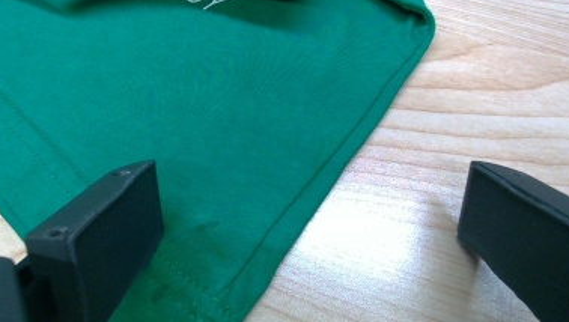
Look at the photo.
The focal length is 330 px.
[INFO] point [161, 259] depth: 3.2 inches
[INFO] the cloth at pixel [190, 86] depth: 4.2 inches
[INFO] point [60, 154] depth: 3.9 inches
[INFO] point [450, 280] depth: 3.6 inches
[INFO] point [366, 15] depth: 5.4 inches
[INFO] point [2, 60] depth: 4.6 inches
